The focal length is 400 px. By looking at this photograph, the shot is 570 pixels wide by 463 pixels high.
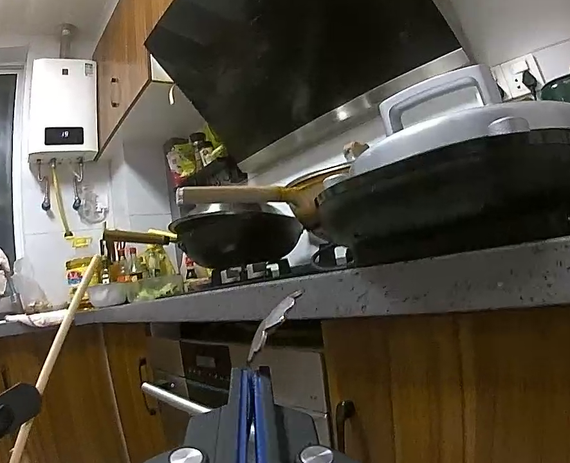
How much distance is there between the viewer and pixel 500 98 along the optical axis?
321 millimetres

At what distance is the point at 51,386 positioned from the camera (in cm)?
107.5

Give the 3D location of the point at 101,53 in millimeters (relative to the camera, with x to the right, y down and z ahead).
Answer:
(-905, -949, 1735)

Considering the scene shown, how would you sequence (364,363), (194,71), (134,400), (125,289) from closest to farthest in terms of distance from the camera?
(364,363) < (134,400) < (194,71) < (125,289)

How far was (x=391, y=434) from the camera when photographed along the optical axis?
0.35 m

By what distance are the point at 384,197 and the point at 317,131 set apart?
0.88m

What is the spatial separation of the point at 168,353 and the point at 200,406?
21.5 cm

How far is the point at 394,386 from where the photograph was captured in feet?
1.15

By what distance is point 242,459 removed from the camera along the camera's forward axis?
0.08 m

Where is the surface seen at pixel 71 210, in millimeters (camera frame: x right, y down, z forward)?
(-1021, -127, 1712)

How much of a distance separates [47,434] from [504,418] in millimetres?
1340

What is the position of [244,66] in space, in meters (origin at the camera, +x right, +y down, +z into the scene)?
(-0.112, -0.499, 1.115)

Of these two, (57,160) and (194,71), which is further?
(57,160)

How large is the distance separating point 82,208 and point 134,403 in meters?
1.12

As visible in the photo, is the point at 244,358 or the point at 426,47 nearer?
the point at 244,358

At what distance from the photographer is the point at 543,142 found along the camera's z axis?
0.23 m

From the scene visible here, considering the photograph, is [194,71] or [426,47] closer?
[426,47]

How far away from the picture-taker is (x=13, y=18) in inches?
61.89

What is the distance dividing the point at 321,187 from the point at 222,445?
1.979 ft

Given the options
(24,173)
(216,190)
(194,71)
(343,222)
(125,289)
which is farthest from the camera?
(24,173)

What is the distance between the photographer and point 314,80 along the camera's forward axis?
103.1 centimetres

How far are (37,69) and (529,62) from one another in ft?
6.58

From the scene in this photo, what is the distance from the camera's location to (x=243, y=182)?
149.6 cm
